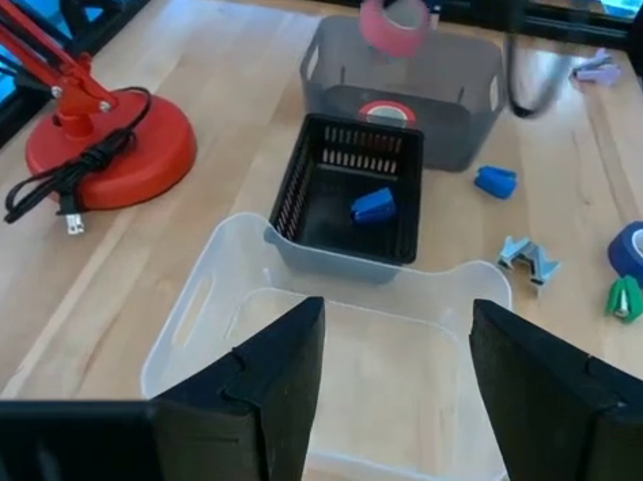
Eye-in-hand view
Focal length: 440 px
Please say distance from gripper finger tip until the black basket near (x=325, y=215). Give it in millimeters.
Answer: 306
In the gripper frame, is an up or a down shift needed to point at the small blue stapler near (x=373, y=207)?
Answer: down
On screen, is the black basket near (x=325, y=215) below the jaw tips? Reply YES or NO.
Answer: NO
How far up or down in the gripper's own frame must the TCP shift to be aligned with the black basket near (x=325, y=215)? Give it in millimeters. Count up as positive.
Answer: -63
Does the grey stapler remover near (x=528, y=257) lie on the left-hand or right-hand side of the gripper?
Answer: right
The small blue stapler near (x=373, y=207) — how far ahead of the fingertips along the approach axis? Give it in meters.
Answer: 0.285
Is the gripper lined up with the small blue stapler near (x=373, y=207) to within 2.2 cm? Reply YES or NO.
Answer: NO
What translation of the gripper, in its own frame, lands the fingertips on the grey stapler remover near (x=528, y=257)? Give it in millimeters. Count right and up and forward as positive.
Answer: 140, -90, 260
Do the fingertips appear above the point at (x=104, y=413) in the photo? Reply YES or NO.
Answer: YES
